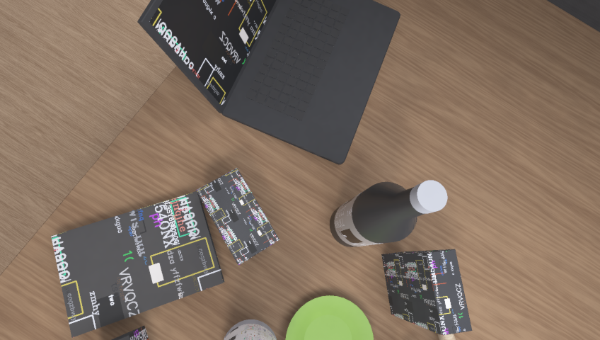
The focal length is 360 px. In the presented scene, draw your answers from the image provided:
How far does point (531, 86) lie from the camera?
743 mm

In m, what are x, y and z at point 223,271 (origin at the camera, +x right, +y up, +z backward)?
(-0.126, -0.166, -0.582)

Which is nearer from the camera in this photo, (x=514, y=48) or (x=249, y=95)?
(x=249, y=95)

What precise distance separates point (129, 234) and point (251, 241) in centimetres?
19.8

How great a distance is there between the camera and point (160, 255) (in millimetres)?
556

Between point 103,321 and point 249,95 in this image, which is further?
point 249,95

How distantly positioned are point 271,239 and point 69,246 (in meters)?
0.310

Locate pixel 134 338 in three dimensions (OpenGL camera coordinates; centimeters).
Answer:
(-23.0, -23.4, -49.6)

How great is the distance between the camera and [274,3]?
691 millimetres

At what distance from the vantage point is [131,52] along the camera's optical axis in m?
1.541

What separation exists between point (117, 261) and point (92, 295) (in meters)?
0.058

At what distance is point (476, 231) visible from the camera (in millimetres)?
651

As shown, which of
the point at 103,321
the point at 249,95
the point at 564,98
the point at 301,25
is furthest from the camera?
the point at 564,98

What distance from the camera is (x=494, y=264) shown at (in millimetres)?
640

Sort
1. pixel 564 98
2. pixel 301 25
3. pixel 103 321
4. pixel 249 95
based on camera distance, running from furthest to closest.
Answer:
pixel 564 98 → pixel 301 25 → pixel 249 95 → pixel 103 321

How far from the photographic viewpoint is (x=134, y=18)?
1.582 m

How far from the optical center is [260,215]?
1.761 ft

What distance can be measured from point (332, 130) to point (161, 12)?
333 millimetres

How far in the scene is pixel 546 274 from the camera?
0.647 meters

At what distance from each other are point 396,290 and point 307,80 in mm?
399

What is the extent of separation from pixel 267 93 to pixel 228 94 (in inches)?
2.82

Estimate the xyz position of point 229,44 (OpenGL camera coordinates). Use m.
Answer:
(-0.119, 0.213, -0.603)

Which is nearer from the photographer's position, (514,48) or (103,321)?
(103,321)
